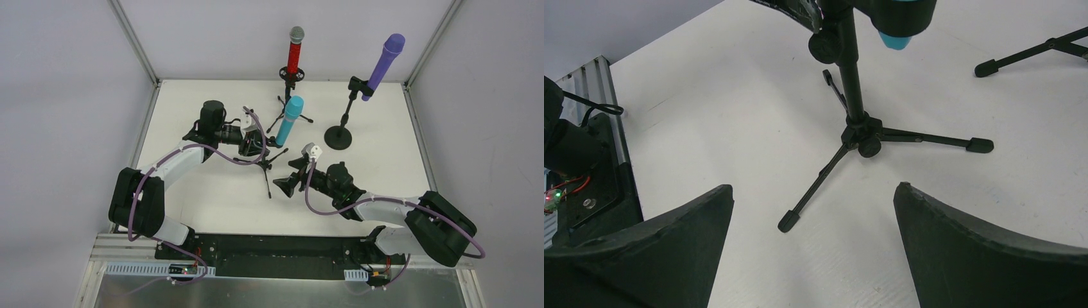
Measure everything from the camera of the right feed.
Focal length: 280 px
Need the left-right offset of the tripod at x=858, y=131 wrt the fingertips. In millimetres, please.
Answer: right: 40
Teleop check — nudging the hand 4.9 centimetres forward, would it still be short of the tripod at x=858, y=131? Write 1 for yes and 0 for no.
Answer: 1
